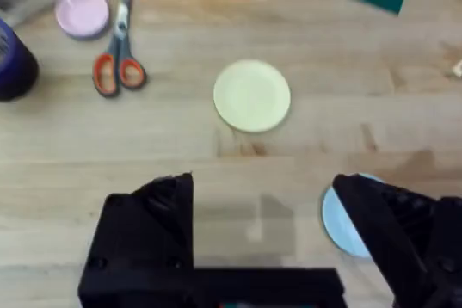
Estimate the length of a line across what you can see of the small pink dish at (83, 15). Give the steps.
Real size: about 8.0 cm
Edges: (57, 20), (109, 20)
Apparent size = 109 - 57 = 52 px
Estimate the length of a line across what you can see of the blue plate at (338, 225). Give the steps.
Real size: about 8.8 cm
Edges: (323, 198), (356, 257)
Apparent size = sqrt((356 - 323)^2 + (257 - 198)^2) = 68 px
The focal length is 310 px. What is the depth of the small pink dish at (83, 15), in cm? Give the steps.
Depth = focal length * real size / apparent size = 310 * 8.0 / 52 = 47.7 cm
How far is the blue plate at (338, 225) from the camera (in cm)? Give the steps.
Depth = focal length * real size / apparent size = 310 * 8.8 / 68 = 40.1 cm
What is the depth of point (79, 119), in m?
0.462
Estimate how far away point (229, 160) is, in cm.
45.4
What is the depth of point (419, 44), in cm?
50.7
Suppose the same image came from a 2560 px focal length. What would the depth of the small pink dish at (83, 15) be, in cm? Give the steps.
Depth = focal length * real size / apparent size = 2560 * 8.0 / 52 = 393.8 cm
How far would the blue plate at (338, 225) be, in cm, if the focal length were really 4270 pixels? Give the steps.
Depth = focal length * real size / apparent size = 4270 * 8.8 / 68 = 552.6 cm
